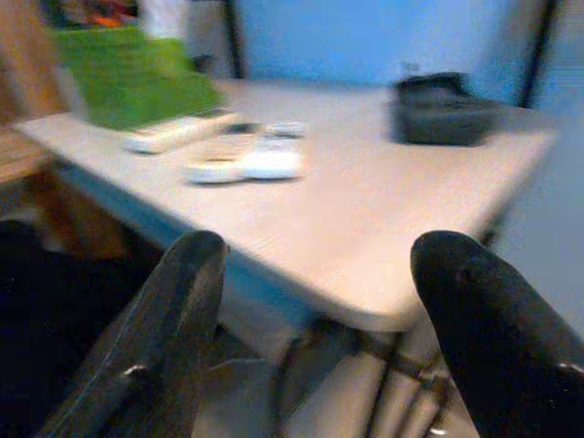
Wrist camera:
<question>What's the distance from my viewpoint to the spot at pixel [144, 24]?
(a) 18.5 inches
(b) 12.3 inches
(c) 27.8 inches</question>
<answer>a</answer>
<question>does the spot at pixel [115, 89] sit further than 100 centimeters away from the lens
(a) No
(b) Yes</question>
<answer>a</answer>
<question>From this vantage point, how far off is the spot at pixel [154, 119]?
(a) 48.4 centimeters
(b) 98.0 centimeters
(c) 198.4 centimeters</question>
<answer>a</answer>
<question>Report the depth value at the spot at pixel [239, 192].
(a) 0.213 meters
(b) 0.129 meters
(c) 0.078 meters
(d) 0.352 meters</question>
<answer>d</answer>
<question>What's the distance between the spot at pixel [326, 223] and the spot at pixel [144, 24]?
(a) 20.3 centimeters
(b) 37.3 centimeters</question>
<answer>b</answer>
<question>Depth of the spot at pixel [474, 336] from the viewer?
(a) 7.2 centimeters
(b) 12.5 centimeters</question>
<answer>a</answer>
